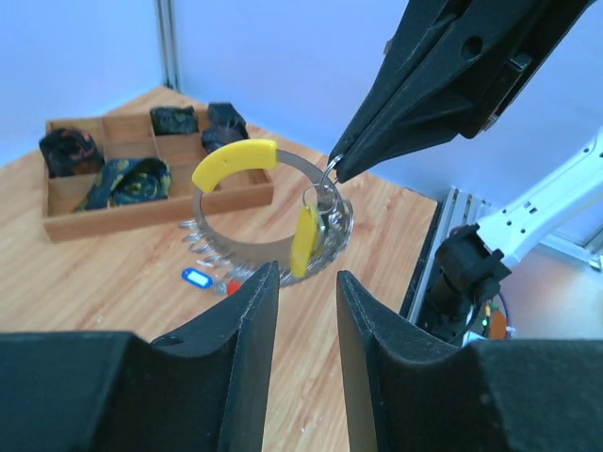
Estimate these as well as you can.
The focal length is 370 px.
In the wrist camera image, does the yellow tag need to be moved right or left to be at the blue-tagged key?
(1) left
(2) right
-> (1)
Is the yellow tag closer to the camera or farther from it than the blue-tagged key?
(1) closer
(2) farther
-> (1)
